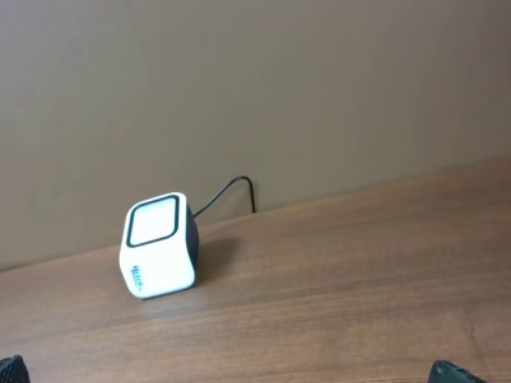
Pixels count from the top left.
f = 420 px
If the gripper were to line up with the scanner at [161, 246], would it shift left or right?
left
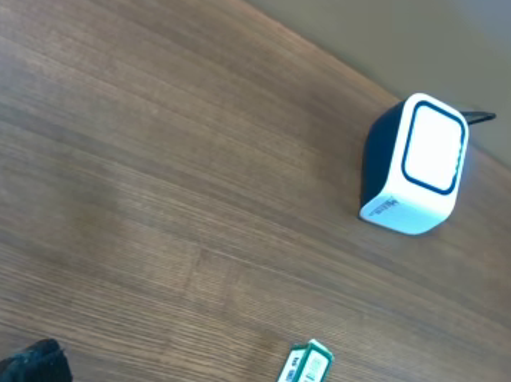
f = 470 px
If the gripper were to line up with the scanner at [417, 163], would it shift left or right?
right
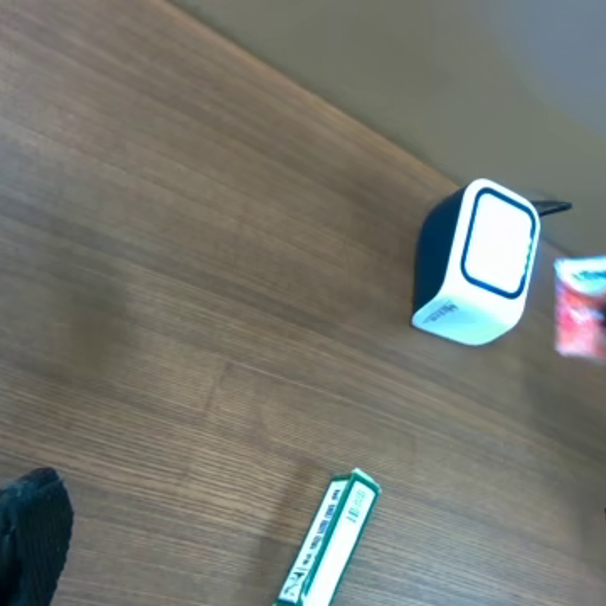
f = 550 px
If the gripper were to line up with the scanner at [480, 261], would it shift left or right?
right
